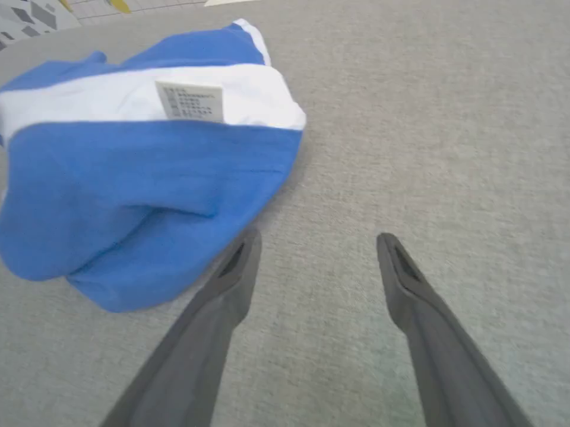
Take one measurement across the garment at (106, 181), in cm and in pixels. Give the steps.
Physical size ≈ 13.5 cm
Edge pixels: (2, 205), (299, 139)
Size in the image = √((299 − 2)² + (205 − 139)²) = 304 px
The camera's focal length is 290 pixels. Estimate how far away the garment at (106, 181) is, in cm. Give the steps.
Depth = focal length × physical size ÷ size in the image = 290 × 13.5 ÷ 304 = 12.9 cm
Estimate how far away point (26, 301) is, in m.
0.188
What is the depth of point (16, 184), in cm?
11.5
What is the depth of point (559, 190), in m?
0.146
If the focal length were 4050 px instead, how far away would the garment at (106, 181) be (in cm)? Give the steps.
Depth = focal length × physical size ÷ size in the image = 4050 × 13.5 ÷ 304 = 179.9 cm
